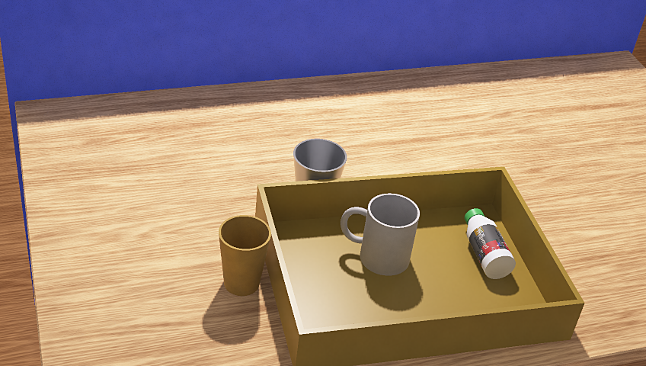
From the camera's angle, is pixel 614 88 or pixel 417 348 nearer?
pixel 417 348

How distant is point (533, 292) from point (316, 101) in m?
0.560

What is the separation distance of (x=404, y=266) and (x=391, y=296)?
6.0 cm

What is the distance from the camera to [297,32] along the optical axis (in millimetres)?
1748

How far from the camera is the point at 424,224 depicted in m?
1.519

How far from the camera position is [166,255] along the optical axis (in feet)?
4.632

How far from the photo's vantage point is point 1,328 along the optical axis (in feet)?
7.266

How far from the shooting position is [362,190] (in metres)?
1.488

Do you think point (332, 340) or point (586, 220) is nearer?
point (332, 340)

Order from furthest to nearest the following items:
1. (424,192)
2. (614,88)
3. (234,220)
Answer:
(614,88), (424,192), (234,220)

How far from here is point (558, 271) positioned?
53.75 inches

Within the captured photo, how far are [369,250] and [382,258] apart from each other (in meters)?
0.023

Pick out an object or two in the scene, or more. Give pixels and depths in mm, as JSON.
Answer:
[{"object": "cup", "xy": [242, 261], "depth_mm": 1310}, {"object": "mug", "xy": [384, 239], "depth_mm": 1379}]

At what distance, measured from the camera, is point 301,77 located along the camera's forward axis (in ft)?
5.952

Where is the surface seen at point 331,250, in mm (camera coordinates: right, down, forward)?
(13, 102, 1451)

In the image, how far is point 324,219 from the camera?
150.3 centimetres

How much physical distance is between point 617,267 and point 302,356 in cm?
54.8

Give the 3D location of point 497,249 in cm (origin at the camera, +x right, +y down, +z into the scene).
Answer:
(25.8, 9.8, 141.8)
